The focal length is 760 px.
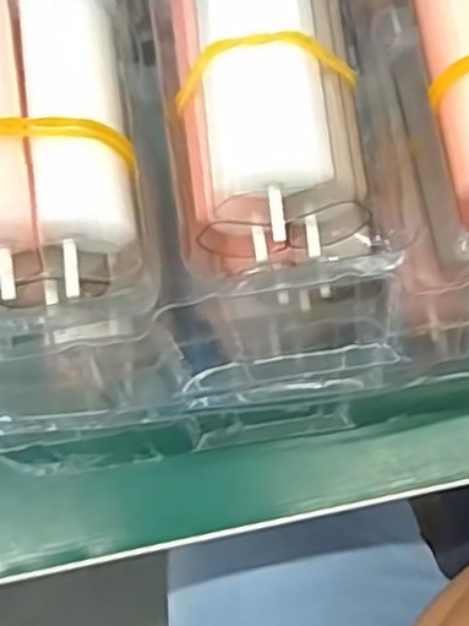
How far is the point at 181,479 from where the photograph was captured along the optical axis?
0.233 metres

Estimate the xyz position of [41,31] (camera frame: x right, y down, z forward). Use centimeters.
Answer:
(-3.6, -5.5, 15.8)

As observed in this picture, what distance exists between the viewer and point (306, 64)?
0.481ft

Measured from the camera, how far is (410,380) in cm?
19.5

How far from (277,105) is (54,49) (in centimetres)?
4.6

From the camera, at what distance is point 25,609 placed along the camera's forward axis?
91.2 cm

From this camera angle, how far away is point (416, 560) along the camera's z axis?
1.322ft

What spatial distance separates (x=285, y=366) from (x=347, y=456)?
54 millimetres

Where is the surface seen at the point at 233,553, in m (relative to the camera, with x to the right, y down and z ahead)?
(0.002, 0.120, 0.384)

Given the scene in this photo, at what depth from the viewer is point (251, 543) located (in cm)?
38.3

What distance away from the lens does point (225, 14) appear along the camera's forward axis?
6.13 inches

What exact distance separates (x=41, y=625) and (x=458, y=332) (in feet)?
2.777

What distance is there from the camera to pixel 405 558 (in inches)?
15.65

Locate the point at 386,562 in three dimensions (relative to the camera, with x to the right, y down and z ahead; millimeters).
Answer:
(80, 129, 384)

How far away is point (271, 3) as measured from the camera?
0.155 m
